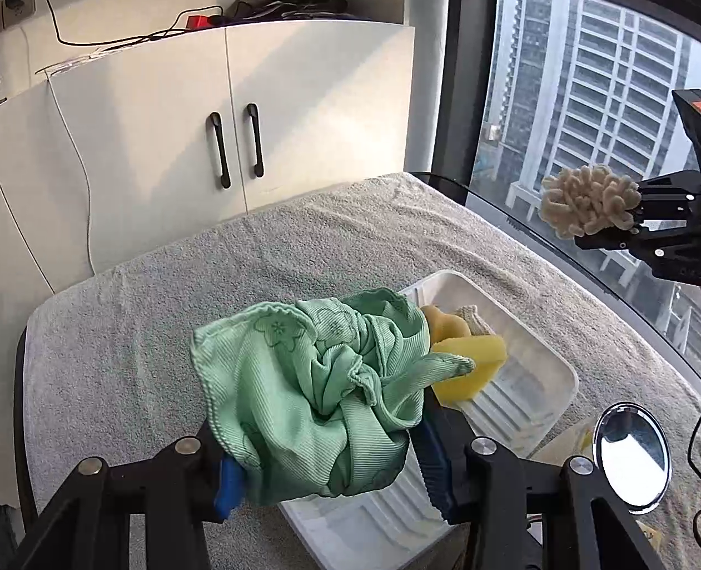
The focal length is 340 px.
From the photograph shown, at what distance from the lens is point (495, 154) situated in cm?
103.6

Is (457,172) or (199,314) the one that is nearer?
(199,314)

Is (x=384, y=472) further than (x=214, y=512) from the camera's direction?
Yes

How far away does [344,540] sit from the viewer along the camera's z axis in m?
0.196

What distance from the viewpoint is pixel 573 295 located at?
1.300ft

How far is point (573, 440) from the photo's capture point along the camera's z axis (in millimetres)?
165

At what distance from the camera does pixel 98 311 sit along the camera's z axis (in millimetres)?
343

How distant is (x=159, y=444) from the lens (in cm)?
23.6

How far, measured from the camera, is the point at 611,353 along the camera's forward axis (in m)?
0.325

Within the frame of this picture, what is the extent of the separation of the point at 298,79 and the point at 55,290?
538 millimetres

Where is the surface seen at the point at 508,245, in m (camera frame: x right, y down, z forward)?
(0.236, -0.059, 0.469)

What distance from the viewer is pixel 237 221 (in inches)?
19.09

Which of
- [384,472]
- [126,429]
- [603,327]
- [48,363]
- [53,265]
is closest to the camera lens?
[384,472]

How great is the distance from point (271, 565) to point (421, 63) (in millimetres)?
820

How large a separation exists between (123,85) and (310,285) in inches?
15.00

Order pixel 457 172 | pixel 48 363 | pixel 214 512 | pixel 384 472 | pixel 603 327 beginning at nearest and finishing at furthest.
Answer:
pixel 214 512
pixel 384 472
pixel 48 363
pixel 603 327
pixel 457 172

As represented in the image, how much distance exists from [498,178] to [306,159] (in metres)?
0.731

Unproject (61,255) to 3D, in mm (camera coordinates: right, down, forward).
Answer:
(-451, -50, 396)

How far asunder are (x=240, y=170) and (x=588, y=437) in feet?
1.872

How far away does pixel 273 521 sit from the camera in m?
0.204

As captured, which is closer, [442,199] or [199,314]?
[199,314]

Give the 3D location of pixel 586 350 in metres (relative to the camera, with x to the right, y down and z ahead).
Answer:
(0.280, 0.074, 0.329)
